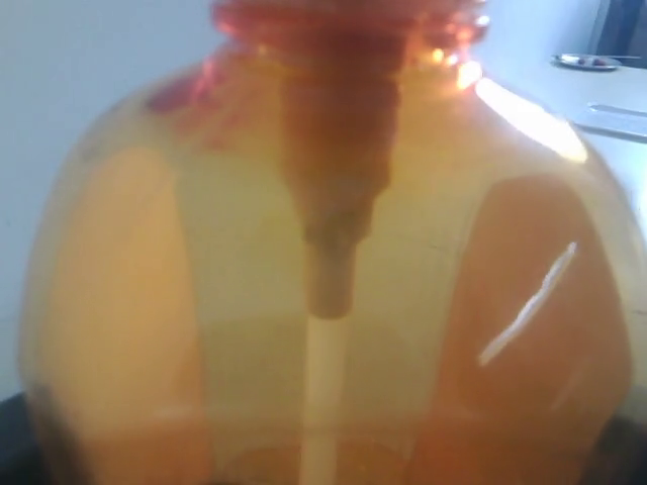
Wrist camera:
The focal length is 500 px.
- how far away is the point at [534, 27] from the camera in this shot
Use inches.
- 64.0 inches or so.
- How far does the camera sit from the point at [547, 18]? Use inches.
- Approximately 66.4 inches.
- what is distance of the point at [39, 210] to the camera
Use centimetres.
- 49.0 centimetres from the camera.
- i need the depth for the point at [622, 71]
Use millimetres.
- 1632 millimetres or so.
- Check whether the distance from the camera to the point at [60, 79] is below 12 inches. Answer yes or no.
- No.
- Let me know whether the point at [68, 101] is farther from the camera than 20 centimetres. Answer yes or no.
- Yes.
